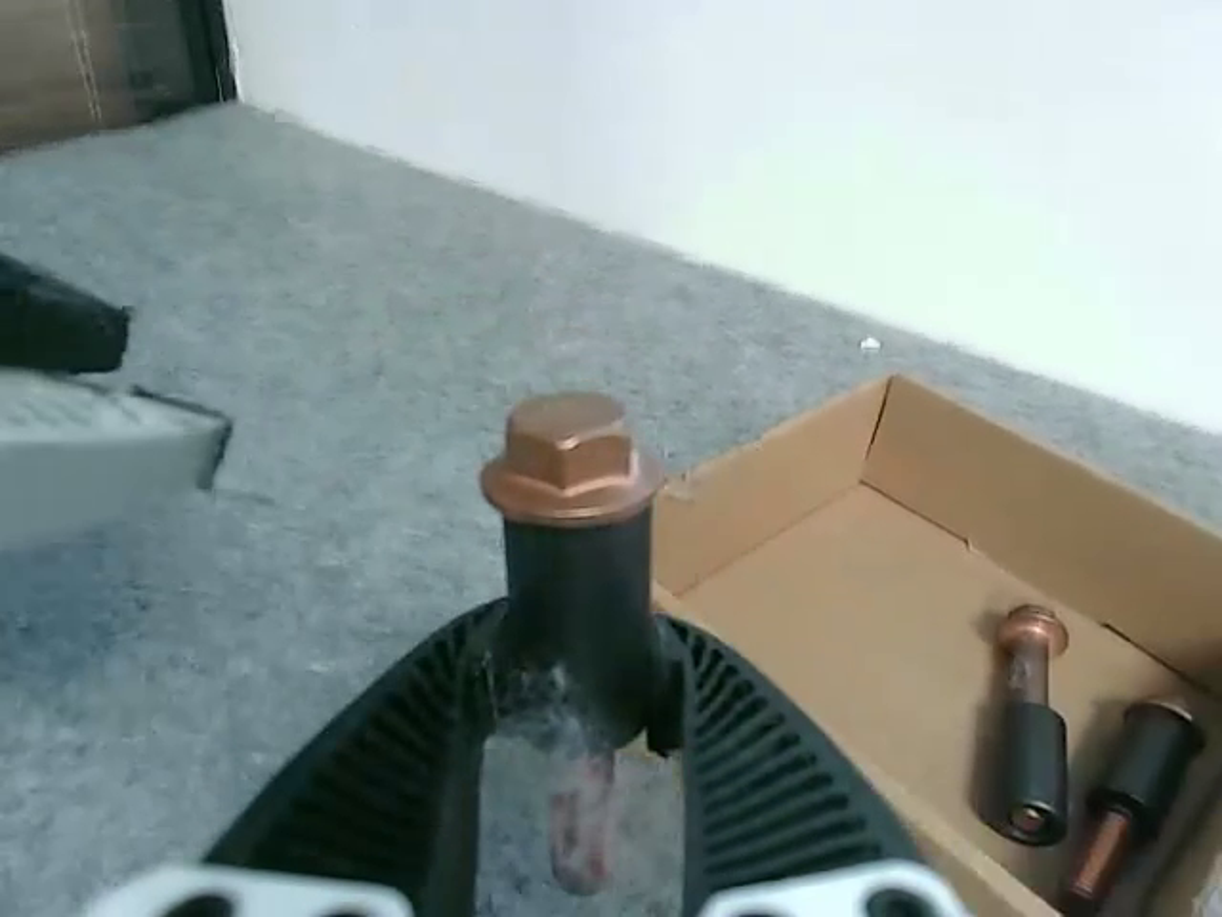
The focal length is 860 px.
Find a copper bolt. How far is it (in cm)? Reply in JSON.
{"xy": [569, 469], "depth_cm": 8.9}
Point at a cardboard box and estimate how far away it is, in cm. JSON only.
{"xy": [854, 545], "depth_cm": 31.3}
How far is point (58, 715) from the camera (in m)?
0.235
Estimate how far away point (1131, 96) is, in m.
0.358
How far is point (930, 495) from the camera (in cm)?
32.2
